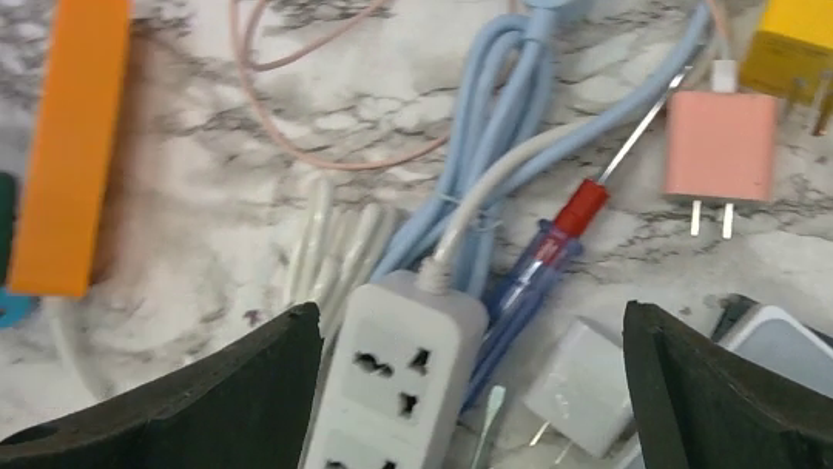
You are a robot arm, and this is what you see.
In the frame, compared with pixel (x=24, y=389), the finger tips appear higher.
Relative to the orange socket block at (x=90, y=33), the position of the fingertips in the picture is lower.
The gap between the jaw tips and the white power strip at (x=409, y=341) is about 0.088 metres.
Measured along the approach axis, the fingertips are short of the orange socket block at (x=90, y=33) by 0.193 metres.
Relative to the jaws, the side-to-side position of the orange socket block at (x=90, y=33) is 0.199 metres to the left.
